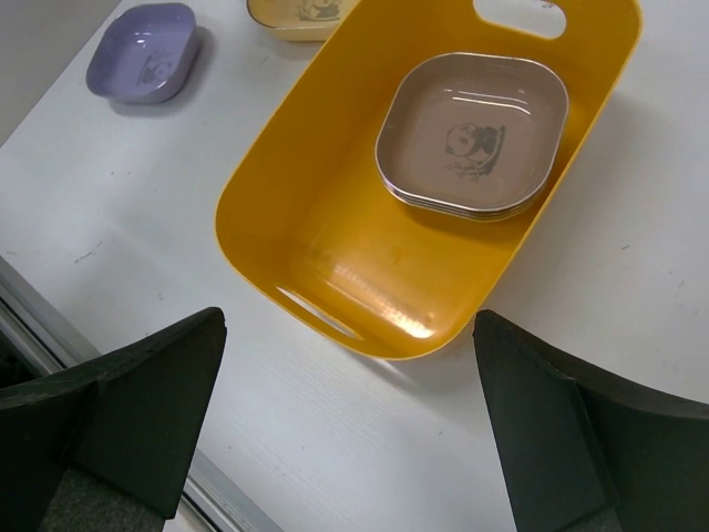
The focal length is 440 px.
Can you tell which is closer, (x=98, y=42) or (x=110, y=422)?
(x=110, y=422)

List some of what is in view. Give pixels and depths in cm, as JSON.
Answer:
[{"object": "purple plate", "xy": [144, 52], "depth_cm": 57.9}, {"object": "plastic bin", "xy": [355, 244], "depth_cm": 40.5}]

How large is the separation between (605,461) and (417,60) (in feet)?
1.43

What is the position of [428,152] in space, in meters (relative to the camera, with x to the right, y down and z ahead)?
(0.057, -0.099, 0.390)

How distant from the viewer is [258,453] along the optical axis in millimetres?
370

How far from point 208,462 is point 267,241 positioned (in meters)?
0.20

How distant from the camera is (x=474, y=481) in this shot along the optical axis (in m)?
0.32

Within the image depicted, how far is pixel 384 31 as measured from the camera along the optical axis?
0.38 metres

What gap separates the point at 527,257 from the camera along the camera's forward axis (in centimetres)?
36.3

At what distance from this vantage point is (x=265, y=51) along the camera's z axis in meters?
0.52

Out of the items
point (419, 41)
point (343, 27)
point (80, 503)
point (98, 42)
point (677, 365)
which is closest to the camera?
point (80, 503)

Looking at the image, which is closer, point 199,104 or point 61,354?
point 61,354

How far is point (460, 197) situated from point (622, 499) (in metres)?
0.32

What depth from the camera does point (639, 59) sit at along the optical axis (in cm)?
39.6

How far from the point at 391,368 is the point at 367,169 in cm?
19.2

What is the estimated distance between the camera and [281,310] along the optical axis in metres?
0.41

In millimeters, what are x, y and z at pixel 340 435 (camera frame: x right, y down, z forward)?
(-20, 142, 357)

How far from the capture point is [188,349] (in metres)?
0.12
